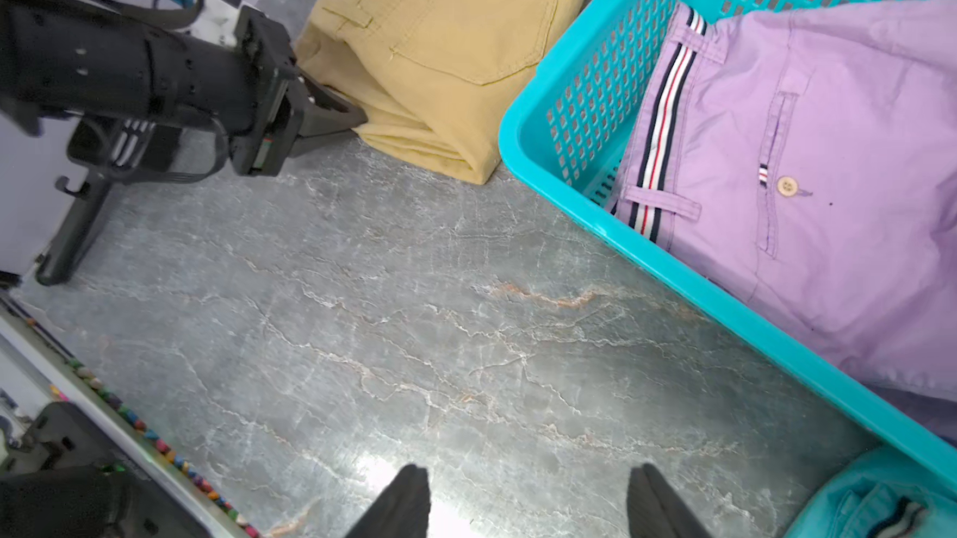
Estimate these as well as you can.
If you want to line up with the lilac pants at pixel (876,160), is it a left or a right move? Measured against the claw, the lilac pants at pixel (876,160) lies right.
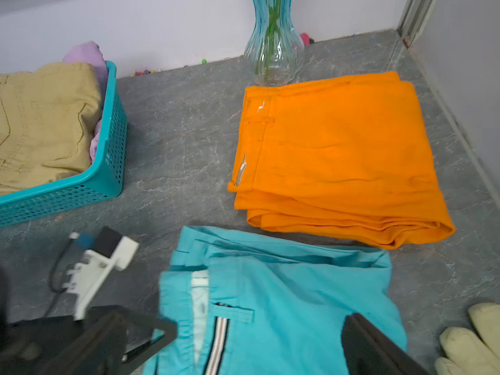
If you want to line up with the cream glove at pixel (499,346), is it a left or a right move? Measured against the claw, the cream glove at pixel (499,346) lies right.
